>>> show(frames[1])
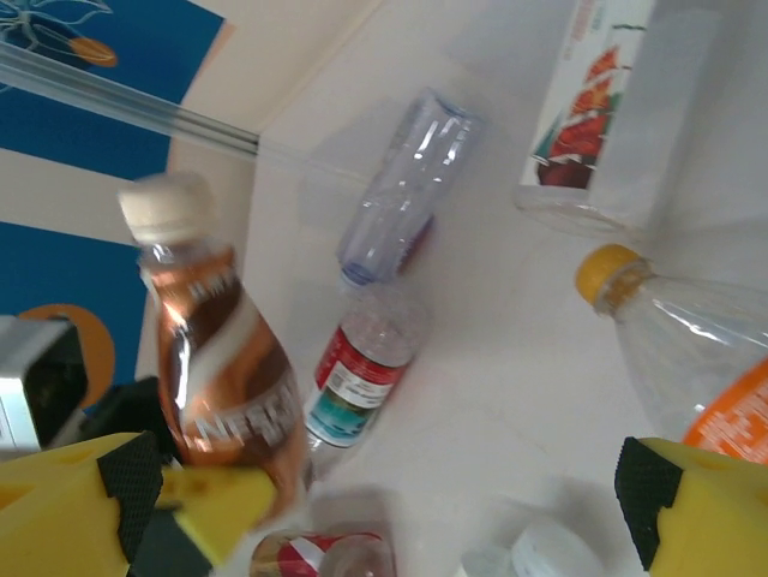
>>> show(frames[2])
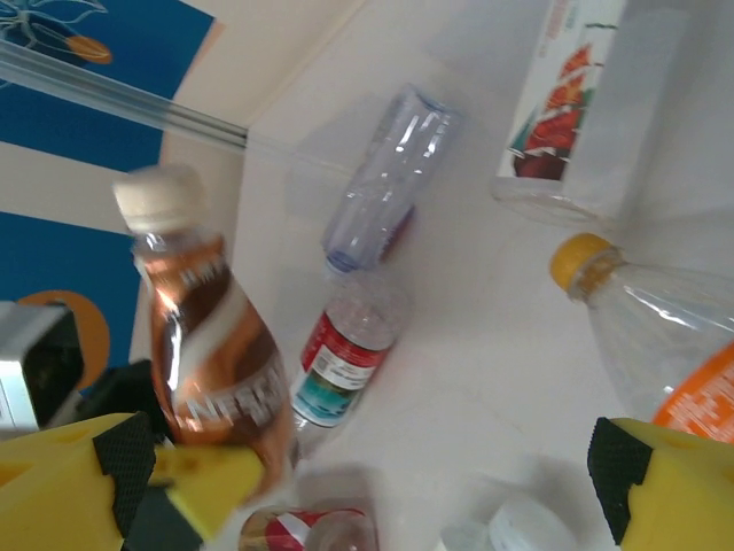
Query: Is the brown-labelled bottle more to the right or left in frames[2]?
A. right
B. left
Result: B
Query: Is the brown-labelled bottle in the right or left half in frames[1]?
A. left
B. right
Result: A
